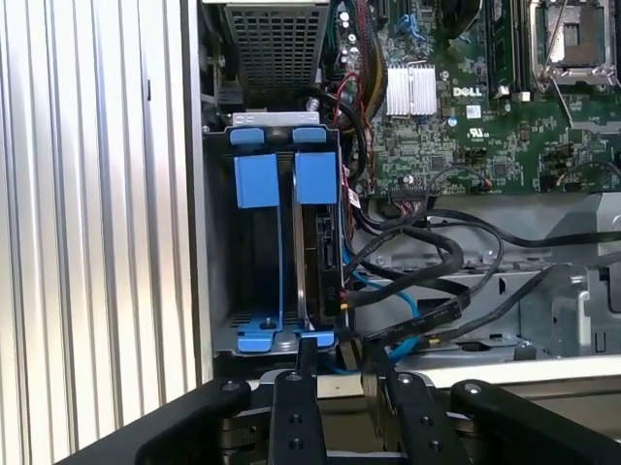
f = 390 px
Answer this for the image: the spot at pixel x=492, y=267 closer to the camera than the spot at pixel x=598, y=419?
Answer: No
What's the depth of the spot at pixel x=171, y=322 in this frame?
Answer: 347 mm
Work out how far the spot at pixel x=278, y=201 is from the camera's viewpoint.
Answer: 195 mm
